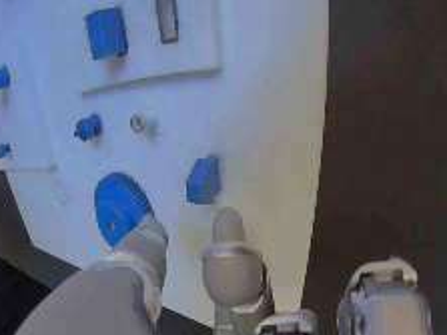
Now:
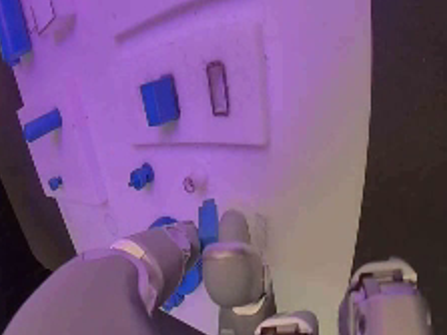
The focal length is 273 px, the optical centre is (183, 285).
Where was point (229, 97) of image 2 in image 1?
[178, 21]
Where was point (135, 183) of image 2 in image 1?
[81, 134]
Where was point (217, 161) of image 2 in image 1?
[166, 98]
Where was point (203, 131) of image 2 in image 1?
[151, 63]
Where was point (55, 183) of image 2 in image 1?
[2, 151]
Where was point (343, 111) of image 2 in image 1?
[300, 28]
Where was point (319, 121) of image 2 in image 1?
[275, 40]
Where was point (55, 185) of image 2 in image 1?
[2, 153]
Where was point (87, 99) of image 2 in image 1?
[35, 52]
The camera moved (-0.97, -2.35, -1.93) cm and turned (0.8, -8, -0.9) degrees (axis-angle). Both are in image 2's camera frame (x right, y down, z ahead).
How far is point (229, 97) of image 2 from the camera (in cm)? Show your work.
Match in image 1: (178, 21)
Lens distortion: too large to triangulate
Depth ≈ 13.5 cm
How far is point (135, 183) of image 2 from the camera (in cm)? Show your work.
Match in image 1: (81, 134)
Lens distortion: too large to triangulate
Depth ≈ 21.2 cm
